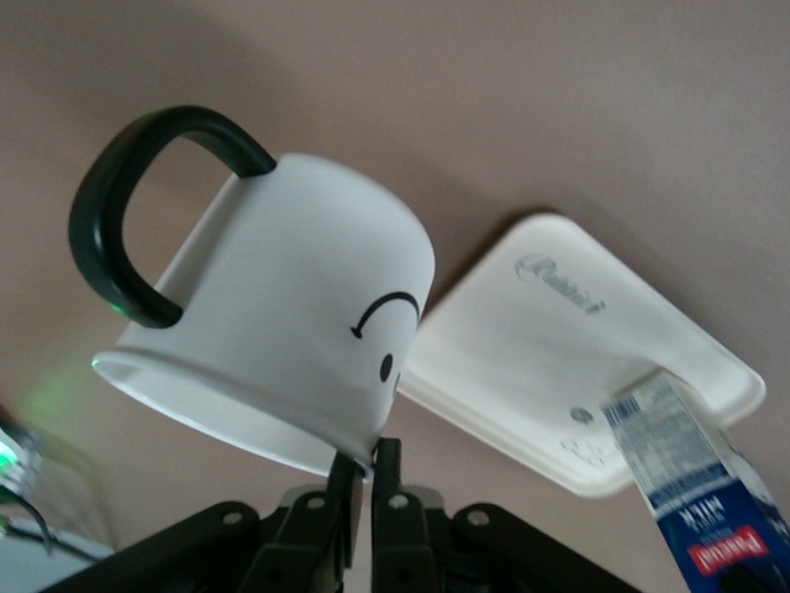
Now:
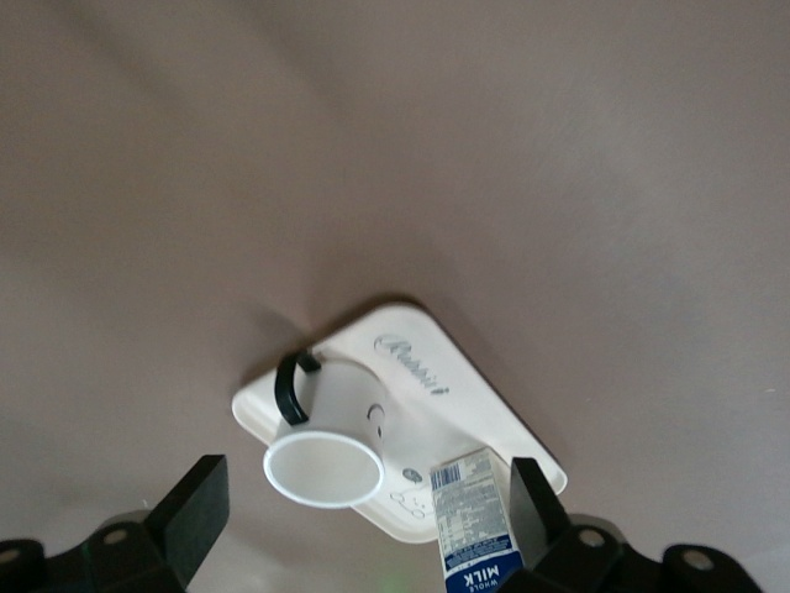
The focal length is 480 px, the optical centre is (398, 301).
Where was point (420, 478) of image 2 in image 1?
[591, 417]
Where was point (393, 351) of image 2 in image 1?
[536, 273]
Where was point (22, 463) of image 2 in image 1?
[208, 474]
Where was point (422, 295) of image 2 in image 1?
[557, 202]
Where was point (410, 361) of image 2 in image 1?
[556, 280]
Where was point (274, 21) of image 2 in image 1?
out of view
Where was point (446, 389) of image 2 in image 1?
[602, 305]
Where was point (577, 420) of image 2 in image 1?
[763, 310]
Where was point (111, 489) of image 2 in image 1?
[287, 488]
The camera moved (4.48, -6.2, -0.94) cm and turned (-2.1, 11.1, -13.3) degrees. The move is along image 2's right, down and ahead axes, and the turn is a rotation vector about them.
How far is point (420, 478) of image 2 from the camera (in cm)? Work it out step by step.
In image 1: (591, 417)
Lens distortion: small
Corrected for the turn = (591, 417) rotated by (2.1, -11.1, 13.3) degrees = (462, 422)
Parallax in y = 422 - 478 = -56 px
Pixels from centre = 422 - 301 = 121 px
Depth = (focal length * move down - pixels from centre * move ahead) / parallax = (480 * (-6.2) - 121 * (-0.94)) / (-56) = (-2976 - (-113.74)) / (-56) = -2862.26 / (-56) = 51.1 cm
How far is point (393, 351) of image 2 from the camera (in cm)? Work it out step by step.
In image 1: (536, 273)
Lens distortion: small
Corrected for the turn = (536, 273) rotated by (2.1, -11.1, 13.3) degrees = (445, 278)
Parallax in y = 278 - 351 = -73 px
Pixels from centre = 278 - 301 = -23 px
Depth = (focal length * move down - pixels from centre * move ahead) / parallax = (480 * (-6.2) - (-23) * (-0.94)) / (-73) = (-2976 - 21.62) / (-73) = -2997.62 / (-73) = 41.1 cm
